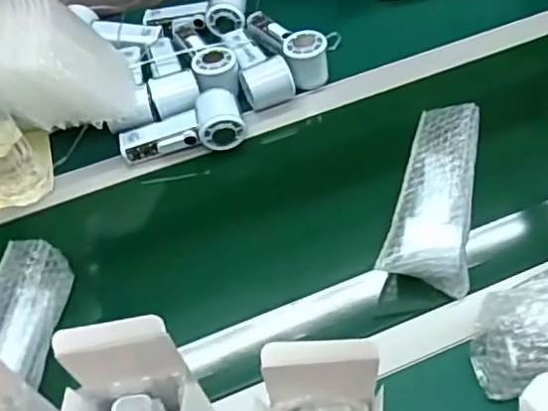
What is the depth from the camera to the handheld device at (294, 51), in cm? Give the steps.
Edge pixels: (258, 11), (324, 85)
Actual size across the view ~ 13.7 cm
Size in the image = sqrt((324 - 258)**2 + (85 - 11)**2) = 99 px
Focal length ~ 600 px
Depth = focal length * actual size / size in the image = 600 * 13.7 / 99 = 83.0 cm
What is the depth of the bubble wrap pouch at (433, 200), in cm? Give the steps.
Edge pixels: (465, 103), (453, 298)
Actual size across the view ~ 21.0 cm
Size in the image = sqrt((465 - 453)**2 + (298 - 103)**2) = 195 px
Depth = focal length * actual size / size in the image = 600 * 21.0 / 195 = 64.6 cm
